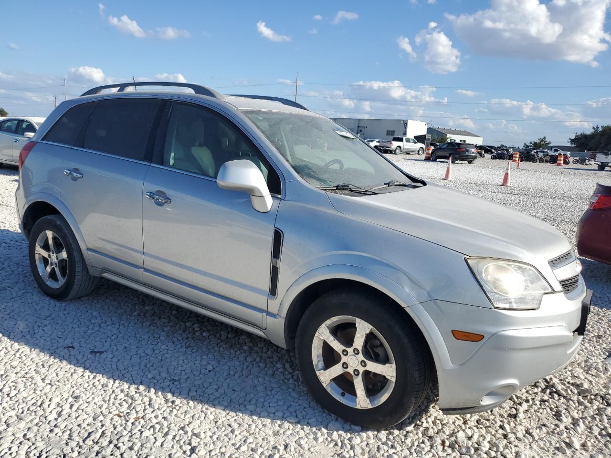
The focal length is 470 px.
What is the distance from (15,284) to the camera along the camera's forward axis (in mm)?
4445

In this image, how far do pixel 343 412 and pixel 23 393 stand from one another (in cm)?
190

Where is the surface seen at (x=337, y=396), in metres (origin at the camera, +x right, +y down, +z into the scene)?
(0.18, 0.95, 2.66)

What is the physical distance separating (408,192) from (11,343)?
9.91 ft

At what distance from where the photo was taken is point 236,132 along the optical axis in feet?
10.2

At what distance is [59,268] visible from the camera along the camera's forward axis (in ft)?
13.3

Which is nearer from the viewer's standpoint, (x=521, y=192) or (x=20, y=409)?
(x=20, y=409)

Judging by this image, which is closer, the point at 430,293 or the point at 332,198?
the point at 430,293

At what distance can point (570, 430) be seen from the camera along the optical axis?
275 centimetres

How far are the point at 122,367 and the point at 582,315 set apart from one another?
2838 millimetres

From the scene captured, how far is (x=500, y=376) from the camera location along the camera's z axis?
2.29 m

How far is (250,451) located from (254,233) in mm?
1185

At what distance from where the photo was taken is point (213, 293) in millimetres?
3084

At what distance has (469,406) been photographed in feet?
7.79

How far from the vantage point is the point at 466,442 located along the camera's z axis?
2.59 metres

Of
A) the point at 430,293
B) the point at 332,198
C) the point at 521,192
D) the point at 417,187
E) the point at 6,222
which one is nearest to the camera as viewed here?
the point at 430,293

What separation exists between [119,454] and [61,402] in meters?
0.65

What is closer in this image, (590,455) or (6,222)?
(590,455)

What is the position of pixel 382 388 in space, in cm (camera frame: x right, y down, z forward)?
(42, 87, 256)

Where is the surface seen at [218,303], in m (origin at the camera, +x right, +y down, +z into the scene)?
(-0.57, 0.48, 3.07)

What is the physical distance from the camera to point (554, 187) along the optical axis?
17.8 m

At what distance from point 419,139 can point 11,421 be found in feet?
228

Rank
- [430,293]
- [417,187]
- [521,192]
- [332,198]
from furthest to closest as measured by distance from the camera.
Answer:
[521,192] → [417,187] → [332,198] → [430,293]
